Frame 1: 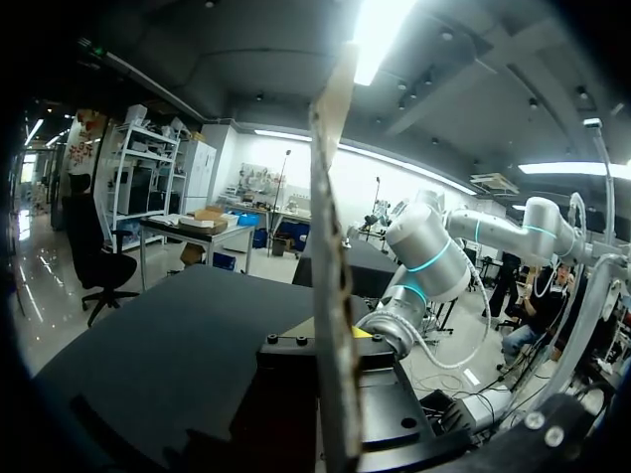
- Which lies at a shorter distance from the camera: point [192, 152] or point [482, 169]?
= point [192, 152]
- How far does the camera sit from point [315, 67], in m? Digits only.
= 2.55
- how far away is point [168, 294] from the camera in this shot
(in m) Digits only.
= 0.48
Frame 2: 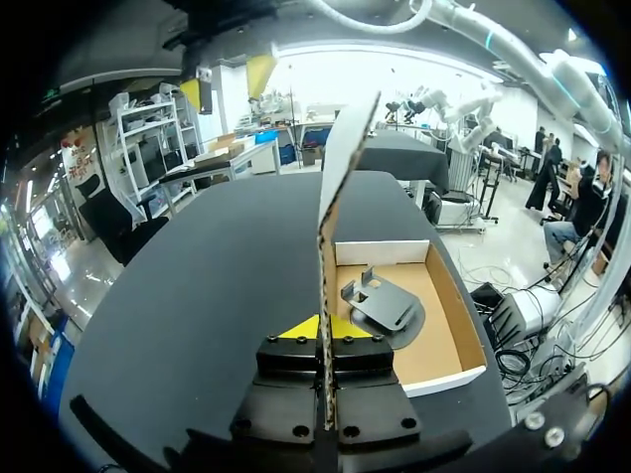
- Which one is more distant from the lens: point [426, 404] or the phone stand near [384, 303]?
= phone stand near [384, 303]
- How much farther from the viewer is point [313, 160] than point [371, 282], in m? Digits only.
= 3.52
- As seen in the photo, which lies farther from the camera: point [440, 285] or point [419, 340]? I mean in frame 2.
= point [440, 285]
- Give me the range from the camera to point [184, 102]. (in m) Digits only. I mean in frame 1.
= 2.79
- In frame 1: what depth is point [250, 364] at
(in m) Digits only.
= 0.33
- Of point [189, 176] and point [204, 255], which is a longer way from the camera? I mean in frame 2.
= point [189, 176]
